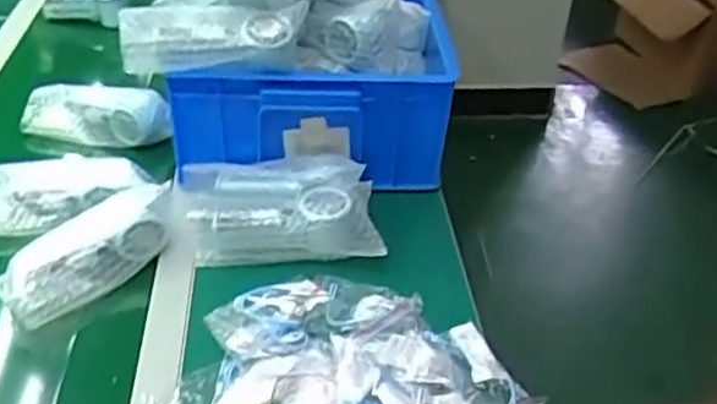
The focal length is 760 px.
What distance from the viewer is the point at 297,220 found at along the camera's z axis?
0.82 meters

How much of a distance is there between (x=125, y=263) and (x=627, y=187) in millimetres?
1744

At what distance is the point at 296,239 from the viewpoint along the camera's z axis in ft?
2.70

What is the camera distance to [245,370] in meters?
0.70

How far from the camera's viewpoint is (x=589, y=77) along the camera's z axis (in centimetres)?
277.4

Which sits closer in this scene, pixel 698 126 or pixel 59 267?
pixel 59 267

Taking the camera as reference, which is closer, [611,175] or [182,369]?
[182,369]

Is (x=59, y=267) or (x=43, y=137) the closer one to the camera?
(x=59, y=267)

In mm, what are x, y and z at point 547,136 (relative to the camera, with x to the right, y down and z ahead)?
(618, -214, 2500)

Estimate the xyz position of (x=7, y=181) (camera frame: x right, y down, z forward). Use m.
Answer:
(-0.402, -0.023, 0.862)

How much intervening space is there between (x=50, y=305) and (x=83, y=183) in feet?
0.57

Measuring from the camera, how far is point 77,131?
1014 mm

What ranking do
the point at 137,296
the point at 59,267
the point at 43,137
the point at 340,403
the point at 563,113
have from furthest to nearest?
the point at 563,113, the point at 43,137, the point at 137,296, the point at 59,267, the point at 340,403

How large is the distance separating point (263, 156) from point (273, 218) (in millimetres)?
123

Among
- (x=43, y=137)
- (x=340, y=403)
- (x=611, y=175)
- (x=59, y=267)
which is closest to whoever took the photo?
(x=340, y=403)

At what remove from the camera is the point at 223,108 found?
879 millimetres

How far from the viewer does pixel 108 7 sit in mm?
1280

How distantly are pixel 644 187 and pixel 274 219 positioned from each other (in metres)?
1.70

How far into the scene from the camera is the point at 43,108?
102.8 centimetres

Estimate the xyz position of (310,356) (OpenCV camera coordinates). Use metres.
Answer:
(-0.046, 0.146, 0.718)

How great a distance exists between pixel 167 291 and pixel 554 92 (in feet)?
6.38

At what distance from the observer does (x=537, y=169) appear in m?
2.21

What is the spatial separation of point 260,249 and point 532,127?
74.34 inches
